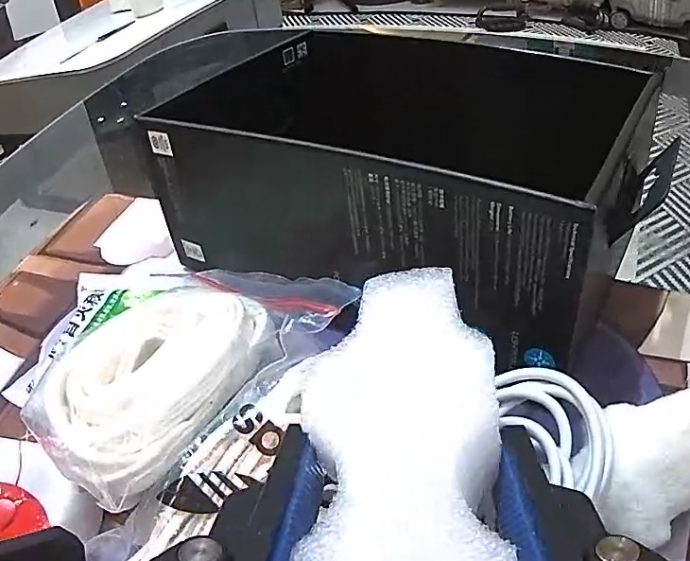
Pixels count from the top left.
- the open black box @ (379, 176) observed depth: 15.9 centimetres
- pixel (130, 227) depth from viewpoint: 29.6 centimetres
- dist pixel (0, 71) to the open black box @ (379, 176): 131.3 centimetres
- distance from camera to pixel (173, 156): 21.2 centimetres
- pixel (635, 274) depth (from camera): 80.4 centimetres
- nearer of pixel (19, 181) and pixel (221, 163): Pixel (221, 163)
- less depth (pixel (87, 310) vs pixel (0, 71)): Pixel (87, 310)
